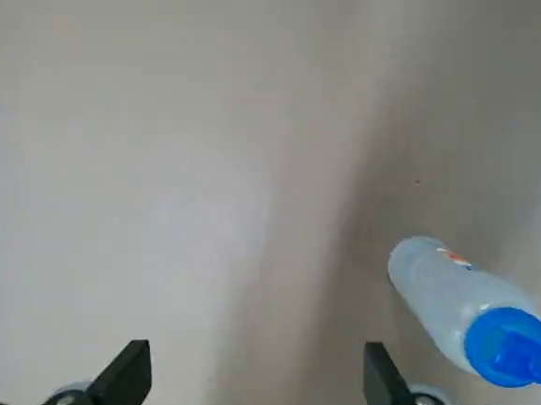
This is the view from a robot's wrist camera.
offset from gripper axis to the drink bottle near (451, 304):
right by 16.1 centimeters, down by 3.8 centimeters
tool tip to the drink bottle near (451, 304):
23.7 centimeters
